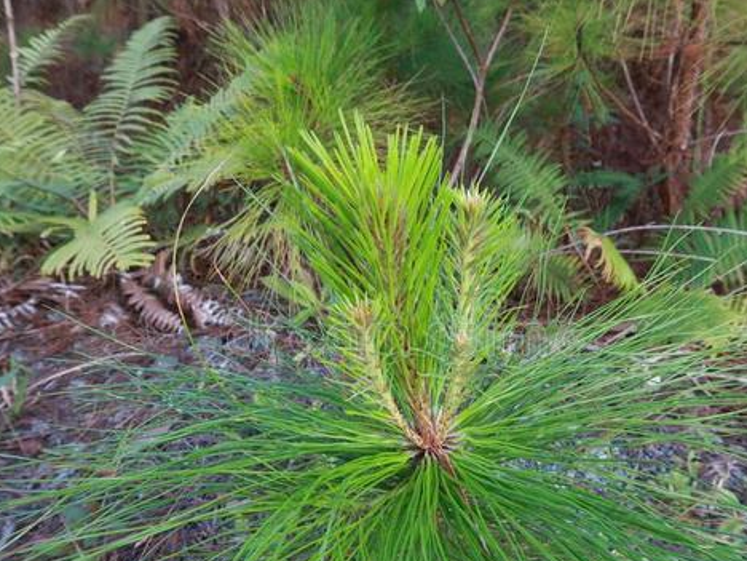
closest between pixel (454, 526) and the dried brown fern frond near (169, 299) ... pixel (454, 526)
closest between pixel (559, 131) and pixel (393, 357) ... pixel (393, 357)
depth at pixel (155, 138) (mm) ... 1152
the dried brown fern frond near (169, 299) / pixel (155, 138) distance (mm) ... 292
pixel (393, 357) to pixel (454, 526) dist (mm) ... 101
